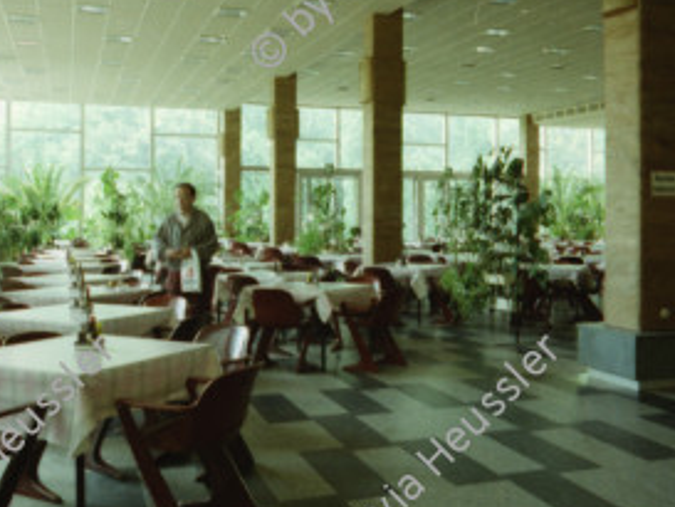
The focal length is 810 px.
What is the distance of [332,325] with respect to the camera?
858 centimetres

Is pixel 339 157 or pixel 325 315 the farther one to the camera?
pixel 339 157

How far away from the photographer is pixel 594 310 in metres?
11.4

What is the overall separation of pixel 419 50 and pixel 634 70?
9.25m

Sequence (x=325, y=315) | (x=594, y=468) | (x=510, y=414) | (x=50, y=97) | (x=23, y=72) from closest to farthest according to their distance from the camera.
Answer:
(x=594, y=468)
(x=510, y=414)
(x=325, y=315)
(x=23, y=72)
(x=50, y=97)

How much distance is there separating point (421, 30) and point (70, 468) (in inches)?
414

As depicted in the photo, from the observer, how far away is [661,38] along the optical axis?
246 inches

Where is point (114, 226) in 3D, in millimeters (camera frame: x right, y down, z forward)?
(-4598, -594, 17315)

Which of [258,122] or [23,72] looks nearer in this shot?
[23,72]

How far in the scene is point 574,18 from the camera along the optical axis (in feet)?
40.6

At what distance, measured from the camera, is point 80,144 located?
2098 centimetres

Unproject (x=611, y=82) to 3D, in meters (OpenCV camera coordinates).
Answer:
(2.31, -1.43, 6.54)

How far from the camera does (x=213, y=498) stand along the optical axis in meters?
4.01

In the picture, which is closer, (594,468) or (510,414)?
(594,468)

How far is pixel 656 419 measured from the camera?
5.57 meters

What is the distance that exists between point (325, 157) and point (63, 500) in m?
18.7

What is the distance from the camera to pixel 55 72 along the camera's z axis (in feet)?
55.2

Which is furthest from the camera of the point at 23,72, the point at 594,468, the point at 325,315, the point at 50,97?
the point at 50,97

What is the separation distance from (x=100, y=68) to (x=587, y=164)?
1534 cm

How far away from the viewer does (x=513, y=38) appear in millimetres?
13936

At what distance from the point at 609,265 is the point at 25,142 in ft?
57.7

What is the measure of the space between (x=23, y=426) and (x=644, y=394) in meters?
4.57

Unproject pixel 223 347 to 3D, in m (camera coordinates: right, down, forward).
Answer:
(-0.62, 0.52, 4.62)
